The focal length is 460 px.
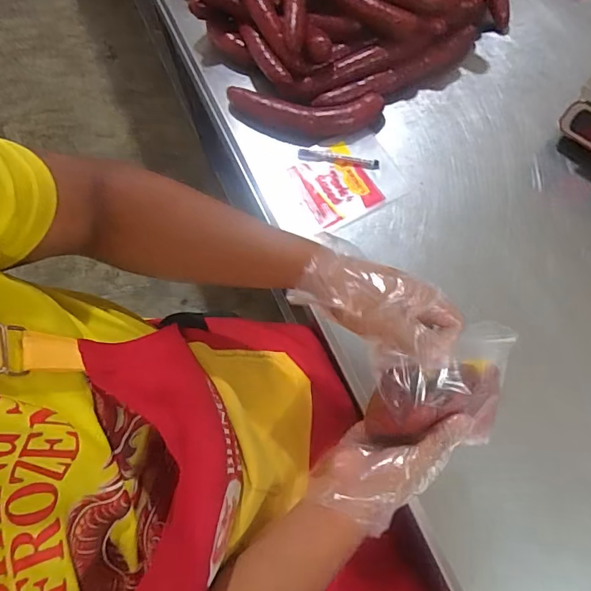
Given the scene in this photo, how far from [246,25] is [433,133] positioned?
36.0cm

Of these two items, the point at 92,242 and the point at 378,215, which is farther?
the point at 378,215

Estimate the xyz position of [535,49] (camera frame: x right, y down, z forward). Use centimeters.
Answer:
(43.9, -45.0, 84.4)

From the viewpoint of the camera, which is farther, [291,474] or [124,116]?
[124,116]

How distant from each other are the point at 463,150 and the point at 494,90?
144 millimetres

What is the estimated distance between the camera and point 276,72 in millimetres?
773

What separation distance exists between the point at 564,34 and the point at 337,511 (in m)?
0.928

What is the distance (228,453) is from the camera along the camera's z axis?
0.435 meters

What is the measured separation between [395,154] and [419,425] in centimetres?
47.5

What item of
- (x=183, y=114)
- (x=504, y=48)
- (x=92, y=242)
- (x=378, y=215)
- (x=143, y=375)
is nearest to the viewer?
(x=143, y=375)

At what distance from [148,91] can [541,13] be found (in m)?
1.374

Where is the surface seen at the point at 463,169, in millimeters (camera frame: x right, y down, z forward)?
(279, -210, 765)

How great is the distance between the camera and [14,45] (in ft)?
6.024

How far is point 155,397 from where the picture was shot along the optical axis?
37.5cm

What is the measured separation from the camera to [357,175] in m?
0.748

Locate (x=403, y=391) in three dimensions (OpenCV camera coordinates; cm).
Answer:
(10.7, 9.5, 45.5)

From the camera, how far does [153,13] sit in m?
1.831

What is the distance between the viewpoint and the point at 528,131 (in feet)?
2.584

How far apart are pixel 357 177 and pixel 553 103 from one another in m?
0.376

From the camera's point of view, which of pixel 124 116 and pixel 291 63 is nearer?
pixel 291 63

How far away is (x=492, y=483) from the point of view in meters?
0.617

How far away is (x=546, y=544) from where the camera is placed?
1.920 ft

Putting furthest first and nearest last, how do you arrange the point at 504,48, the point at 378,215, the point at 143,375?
the point at 504,48 → the point at 378,215 → the point at 143,375
